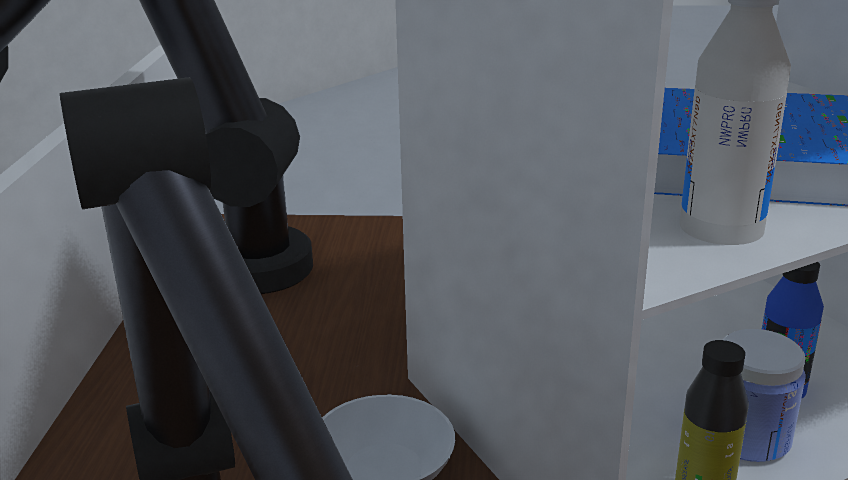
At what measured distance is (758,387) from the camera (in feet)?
2.500

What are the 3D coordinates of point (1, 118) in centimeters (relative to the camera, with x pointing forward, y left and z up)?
(296.8, 134.9, 38.8)

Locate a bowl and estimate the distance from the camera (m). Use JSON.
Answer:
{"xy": [391, 437], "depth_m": 0.836}

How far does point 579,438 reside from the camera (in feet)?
2.164

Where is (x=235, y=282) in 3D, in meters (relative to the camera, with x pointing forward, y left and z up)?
(0.486, 0.099, -0.022)

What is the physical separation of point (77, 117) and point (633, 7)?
0.971ft

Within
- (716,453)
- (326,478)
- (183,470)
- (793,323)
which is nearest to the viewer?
(326,478)

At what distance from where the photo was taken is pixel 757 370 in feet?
2.482

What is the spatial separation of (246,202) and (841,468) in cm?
65.2

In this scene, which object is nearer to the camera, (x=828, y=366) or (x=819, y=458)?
(x=819, y=458)

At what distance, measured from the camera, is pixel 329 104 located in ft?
12.310

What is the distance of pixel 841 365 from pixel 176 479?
0.648m

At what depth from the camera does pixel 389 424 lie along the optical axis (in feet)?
2.759

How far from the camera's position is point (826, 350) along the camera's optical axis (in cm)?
94.7

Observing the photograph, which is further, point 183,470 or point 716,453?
point 716,453

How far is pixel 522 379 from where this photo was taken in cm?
71.5

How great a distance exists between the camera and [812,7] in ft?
3.063

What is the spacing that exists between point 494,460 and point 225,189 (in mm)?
445
